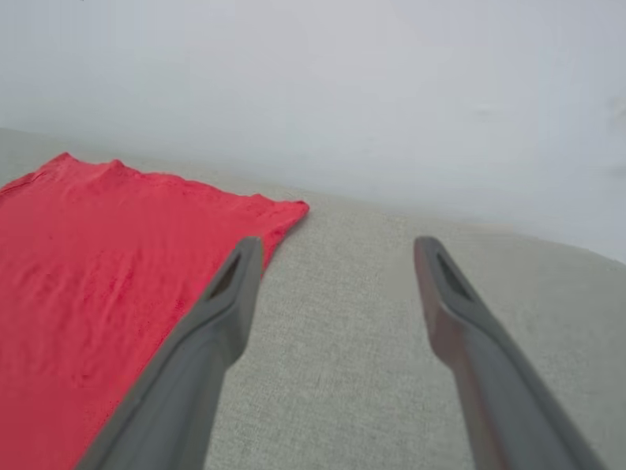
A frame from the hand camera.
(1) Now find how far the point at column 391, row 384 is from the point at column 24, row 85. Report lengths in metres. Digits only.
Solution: 0.891
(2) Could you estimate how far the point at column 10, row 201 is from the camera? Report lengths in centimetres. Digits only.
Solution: 44.4
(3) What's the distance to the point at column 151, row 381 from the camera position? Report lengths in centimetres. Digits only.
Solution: 6.7
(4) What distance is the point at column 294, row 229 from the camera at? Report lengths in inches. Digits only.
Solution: 16.4
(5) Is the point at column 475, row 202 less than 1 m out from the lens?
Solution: yes
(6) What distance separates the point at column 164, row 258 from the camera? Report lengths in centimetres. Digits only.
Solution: 37.4
